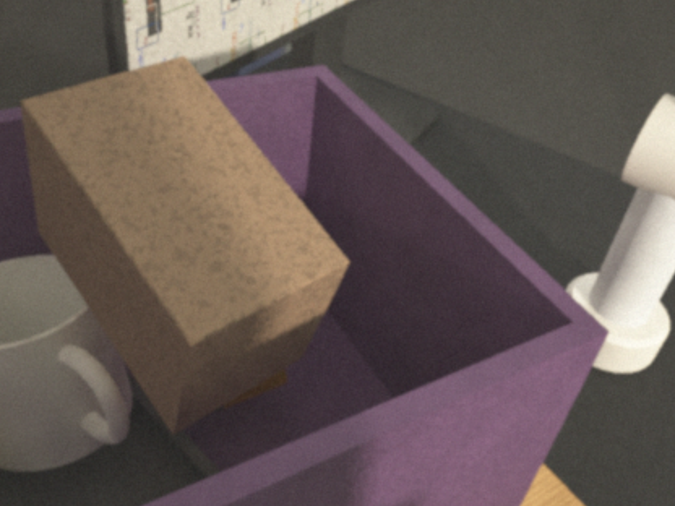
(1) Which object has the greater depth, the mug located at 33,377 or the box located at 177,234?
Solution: the mug
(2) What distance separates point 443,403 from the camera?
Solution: 27 cm
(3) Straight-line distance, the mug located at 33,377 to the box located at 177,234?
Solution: 13 cm
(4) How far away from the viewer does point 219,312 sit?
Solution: 28 cm
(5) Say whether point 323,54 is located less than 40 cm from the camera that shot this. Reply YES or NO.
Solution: NO
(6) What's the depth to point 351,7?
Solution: 68 cm
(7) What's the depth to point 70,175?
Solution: 30 cm
